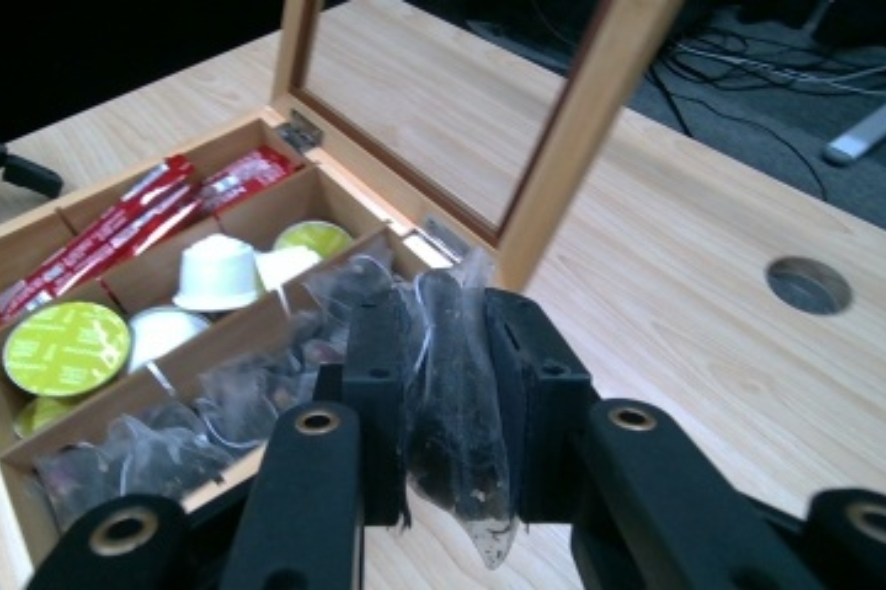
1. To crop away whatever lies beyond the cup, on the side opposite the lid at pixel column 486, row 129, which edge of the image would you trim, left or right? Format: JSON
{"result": "left"}
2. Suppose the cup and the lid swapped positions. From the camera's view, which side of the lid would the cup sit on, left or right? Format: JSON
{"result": "right"}
